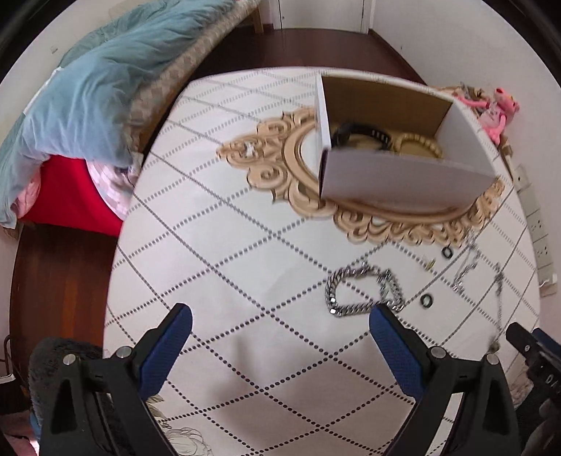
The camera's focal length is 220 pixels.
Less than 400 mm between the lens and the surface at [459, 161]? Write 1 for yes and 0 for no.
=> 1
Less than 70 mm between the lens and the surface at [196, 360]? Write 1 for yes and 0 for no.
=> 0
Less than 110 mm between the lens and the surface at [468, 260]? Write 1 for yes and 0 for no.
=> 0
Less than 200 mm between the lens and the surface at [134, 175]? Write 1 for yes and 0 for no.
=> 0
